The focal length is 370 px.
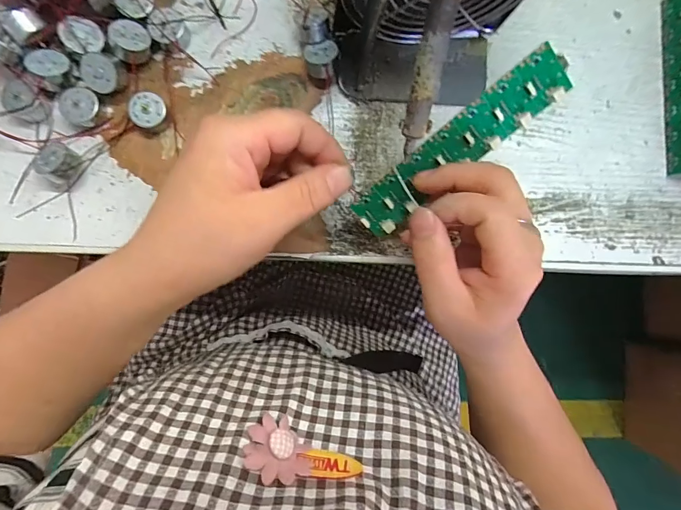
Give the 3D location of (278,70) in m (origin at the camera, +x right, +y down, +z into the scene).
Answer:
(-0.045, -0.132, 0.266)

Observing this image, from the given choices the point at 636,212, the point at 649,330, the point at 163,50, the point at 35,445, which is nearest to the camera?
the point at 35,445

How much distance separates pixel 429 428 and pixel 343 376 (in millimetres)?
62

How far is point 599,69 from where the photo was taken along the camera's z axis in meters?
0.289

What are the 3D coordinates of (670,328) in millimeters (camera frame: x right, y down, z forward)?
(888, 198, 1003)

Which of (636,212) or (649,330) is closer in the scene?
(636,212)

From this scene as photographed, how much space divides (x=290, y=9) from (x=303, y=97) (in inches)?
2.47

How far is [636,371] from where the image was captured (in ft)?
3.794

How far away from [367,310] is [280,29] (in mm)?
323

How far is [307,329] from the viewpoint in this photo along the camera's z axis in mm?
373

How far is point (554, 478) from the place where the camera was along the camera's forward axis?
11.07 inches

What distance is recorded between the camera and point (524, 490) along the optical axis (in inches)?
9.41

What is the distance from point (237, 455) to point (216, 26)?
273mm

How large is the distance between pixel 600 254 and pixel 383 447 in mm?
219

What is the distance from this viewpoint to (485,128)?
214 millimetres

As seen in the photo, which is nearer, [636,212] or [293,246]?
[293,246]

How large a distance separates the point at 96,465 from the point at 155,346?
23.4cm

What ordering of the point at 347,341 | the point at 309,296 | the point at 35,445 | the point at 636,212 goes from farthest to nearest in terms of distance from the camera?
the point at 309,296
the point at 347,341
the point at 636,212
the point at 35,445

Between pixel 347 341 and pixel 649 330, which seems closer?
pixel 347 341

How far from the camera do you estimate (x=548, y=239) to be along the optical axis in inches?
11.15

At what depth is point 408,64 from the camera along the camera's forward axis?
27.4cm

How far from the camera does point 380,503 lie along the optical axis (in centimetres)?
18.6

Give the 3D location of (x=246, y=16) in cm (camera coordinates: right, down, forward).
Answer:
(-6.6, -16.8, 26.3)
